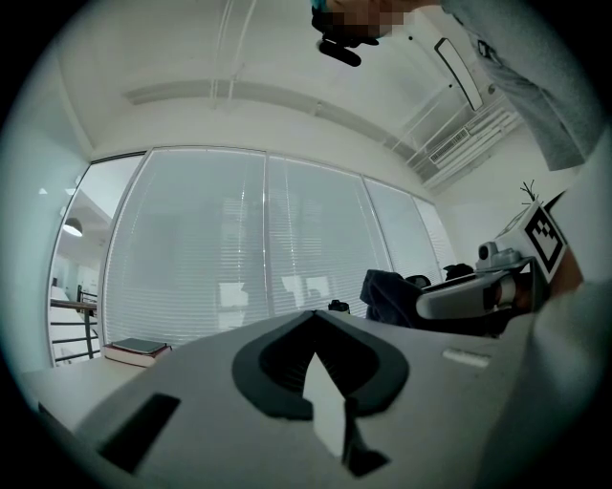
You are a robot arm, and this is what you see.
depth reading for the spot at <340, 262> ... 104.6cm
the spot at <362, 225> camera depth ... 128.5cm
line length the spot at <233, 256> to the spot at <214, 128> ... 133.3cm
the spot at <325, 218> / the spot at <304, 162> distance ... 64.0cm
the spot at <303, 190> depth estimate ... 117.6cm
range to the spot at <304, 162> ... 131.4cm
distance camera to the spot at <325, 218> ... 115.0cm
